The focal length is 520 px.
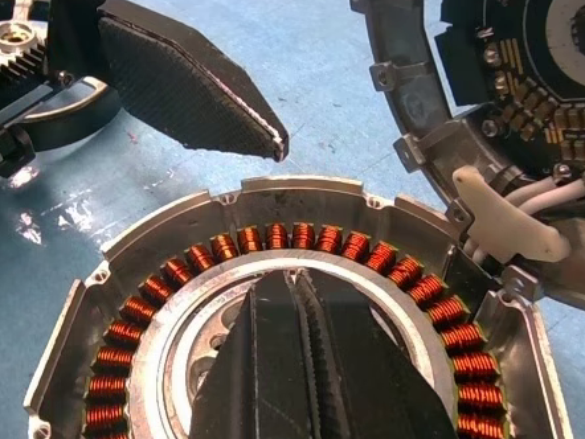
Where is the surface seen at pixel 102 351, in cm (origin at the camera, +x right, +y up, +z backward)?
(-4.0, -2.8, -10.5)

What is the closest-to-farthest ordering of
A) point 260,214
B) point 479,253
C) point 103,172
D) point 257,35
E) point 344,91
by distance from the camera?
point 479,253, point 260,214, point 103,172, point 344,91, point 257,35

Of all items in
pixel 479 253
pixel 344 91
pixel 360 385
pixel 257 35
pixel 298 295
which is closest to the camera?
pixel 360 385

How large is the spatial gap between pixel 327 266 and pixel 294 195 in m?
0.021

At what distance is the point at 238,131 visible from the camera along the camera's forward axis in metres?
0.112

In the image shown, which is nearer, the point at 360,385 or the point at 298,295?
the point at 360,385

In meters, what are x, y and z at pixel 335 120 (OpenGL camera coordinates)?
(0.015, 0.036, -0.194)

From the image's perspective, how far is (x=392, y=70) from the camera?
0.366ft

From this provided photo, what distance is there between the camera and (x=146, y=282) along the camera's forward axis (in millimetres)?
118

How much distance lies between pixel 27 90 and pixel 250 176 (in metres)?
0.075

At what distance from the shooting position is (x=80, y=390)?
0.101 meters

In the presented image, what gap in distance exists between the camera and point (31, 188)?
0.587 ft

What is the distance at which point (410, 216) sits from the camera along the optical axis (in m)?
0.123

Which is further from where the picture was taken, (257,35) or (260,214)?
(257,35)

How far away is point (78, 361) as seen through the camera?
10.4 centimetres

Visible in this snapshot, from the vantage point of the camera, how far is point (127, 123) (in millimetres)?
201

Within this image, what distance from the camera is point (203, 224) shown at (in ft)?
0.422

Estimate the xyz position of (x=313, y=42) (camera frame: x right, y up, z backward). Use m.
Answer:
(0.008, 0.077, -0.230)

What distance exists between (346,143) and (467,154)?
84mm

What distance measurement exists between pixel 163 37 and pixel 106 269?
0.052 metres

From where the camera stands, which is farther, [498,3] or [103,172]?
[103,172]

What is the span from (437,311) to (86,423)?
0.241 ft

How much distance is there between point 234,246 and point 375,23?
58mm
